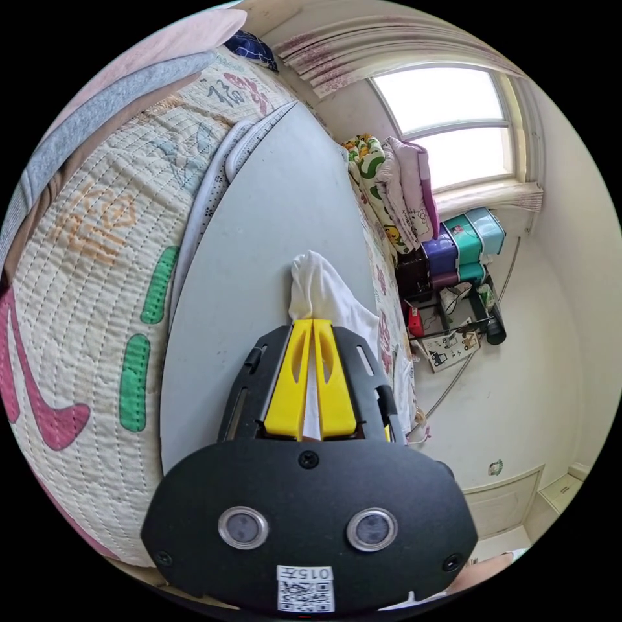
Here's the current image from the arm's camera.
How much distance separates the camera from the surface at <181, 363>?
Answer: 0.090 m
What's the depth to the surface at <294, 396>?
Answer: 0.072 m
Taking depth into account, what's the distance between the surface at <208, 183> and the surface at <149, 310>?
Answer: 0.145 m
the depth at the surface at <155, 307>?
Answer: 0.097 m
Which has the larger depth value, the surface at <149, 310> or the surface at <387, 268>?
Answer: the surface at <387, 268>
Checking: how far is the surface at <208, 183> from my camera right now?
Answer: 0.141 m
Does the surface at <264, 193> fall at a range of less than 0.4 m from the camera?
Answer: yes
